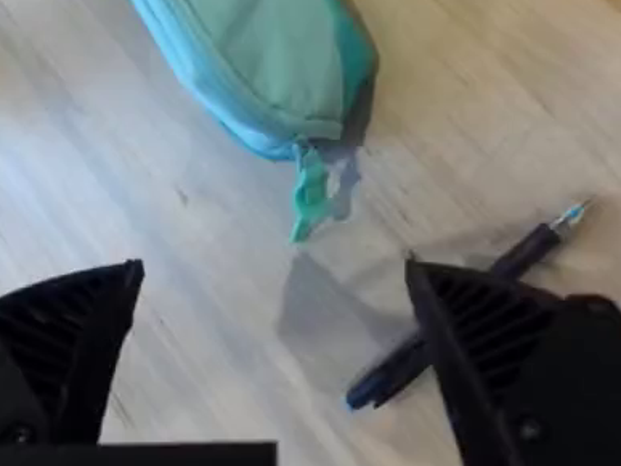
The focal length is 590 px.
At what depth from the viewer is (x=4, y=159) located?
385 mm

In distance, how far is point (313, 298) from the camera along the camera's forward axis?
31.1 cm

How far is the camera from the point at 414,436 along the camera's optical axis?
29.6 cm

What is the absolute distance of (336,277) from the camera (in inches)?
12.02

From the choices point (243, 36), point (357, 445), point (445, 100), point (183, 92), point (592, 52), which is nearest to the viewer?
point (243, 36)

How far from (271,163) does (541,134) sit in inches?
5.18

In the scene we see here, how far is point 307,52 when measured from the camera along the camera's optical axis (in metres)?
0.243

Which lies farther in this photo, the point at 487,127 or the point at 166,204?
the point at 166,204

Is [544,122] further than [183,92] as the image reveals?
No

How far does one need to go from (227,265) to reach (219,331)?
0.038m

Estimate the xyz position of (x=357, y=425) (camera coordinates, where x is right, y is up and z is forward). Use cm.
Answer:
(2.4, -9.9, 30.7)

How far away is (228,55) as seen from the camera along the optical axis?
22.3 centimetres

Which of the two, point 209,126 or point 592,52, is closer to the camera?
point 592,52

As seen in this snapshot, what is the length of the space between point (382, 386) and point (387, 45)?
0.543 feet

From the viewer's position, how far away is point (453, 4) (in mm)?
275

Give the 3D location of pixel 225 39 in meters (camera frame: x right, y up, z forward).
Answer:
(-0.033, 0.075, 0.224)

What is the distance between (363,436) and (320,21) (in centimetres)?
20.4

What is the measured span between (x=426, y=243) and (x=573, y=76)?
0.317 ft

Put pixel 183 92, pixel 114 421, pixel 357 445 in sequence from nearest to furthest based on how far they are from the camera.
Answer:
pixel 357 445 → pixel 183 92 → pixel 114 421

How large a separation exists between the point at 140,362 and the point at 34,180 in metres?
0.140

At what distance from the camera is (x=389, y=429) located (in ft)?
0.988

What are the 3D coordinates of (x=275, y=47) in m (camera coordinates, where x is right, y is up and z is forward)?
(-0.014, 0.075, 0.235)

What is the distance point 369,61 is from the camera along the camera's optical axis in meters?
0.283
